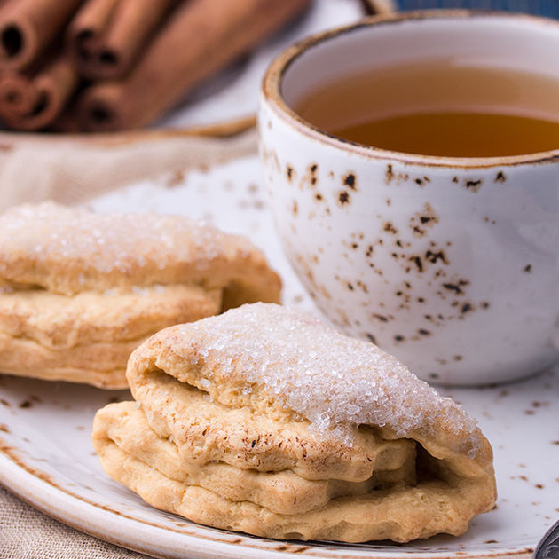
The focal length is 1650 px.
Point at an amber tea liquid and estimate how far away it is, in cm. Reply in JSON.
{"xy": [460, 109], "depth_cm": 39.2}
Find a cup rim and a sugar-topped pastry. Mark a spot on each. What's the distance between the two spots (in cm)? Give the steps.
Cup rim: at (555, 154), depth ≈ 33.0 cm
Sugar-topped pastry: at (292, 434), depth ≈ 29.7 cm
Gap across the image ≈ 7.5 cm
Depth gap = 33.0 − 29.7 = 3.3 cm
Distance = √(gap across the image² + depth gap²) = √(7.5² + 3.3²) = 8.2 cm
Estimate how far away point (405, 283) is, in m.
0.346
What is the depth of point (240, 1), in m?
0.544
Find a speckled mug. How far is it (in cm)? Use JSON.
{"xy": [485, 216], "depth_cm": 33.3}
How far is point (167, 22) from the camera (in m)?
0.554
